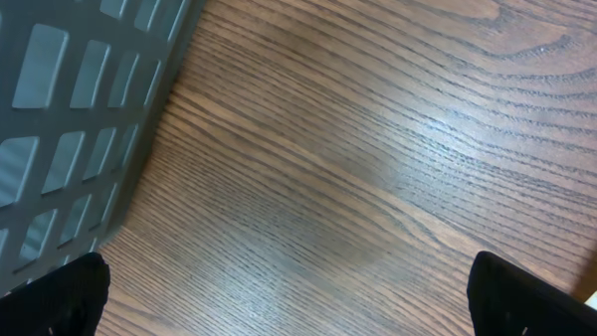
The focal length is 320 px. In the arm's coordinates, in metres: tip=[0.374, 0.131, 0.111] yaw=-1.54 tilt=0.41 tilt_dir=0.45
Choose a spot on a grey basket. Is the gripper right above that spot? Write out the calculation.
Grey basket: pixel (74, 42)
Going straight down, the gripper lands at: (311, 194)
Error right in the image ≈ -0.084 m
Error up in the image ≈ 0.075 m
Image right, in the arm's axes = (cos(yaw), sin(yaw)) = (cos(-1.54), sin(-1.54)) = (0.031, -1.000)
Image up, in the arm's axes = (-sin(yaw), cos(yaw)) = (1.000, 0.031)
Move = error right · image right + error up · image up = -0.084 · (0.031, -1.000) + 0.075 · (1.000, 0.031) = (0.072, 0.086) m
Goal = tip + move = (0.374, 0.131) + (0.072, 0.086) = (0.446, 0.217) m
Length of the move = √(0.072² + 0.086²) = 0.112 m
Lined up (within 0.02 m)? 0.112 ≥ 0.02, so no
